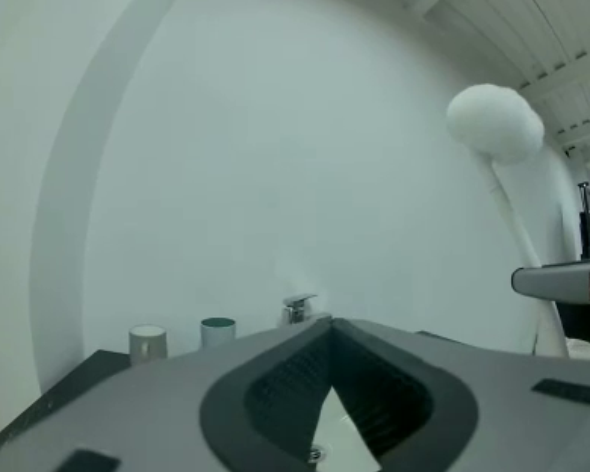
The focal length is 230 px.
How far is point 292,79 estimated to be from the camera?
2.563ft

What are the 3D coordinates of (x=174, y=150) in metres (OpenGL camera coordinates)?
(-0.374, 0.250, -0.641)

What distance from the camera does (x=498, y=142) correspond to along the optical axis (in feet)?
0.512

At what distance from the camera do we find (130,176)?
0.597 m

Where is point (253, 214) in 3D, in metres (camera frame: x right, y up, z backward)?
(-0.129, 0.067, -0.708)

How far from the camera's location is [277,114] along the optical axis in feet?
2.467

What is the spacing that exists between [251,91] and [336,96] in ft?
1.179

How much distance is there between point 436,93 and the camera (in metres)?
1.093

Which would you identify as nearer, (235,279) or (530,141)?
(530,141)

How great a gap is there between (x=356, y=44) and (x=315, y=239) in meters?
1.045

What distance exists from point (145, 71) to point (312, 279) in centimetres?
90.4

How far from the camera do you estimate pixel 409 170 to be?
93.1cm

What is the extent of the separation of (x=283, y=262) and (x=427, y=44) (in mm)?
1845

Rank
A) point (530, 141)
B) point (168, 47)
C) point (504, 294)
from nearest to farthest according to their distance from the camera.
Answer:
point (530, 141)
point (168, 47)
point (504, 294)

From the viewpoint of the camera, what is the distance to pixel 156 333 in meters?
0.541

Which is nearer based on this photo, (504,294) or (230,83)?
(230,83)

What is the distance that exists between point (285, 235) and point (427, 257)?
648mm

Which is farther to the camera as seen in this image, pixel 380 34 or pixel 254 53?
pixel 380 34

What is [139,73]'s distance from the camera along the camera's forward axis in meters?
0.597

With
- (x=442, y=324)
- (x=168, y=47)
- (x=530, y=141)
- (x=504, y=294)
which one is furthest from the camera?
(x=504, y=294)

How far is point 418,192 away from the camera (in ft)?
3.065

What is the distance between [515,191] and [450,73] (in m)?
1.083

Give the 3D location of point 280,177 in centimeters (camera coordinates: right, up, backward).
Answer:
(-5.0, 19.1, -74.0)
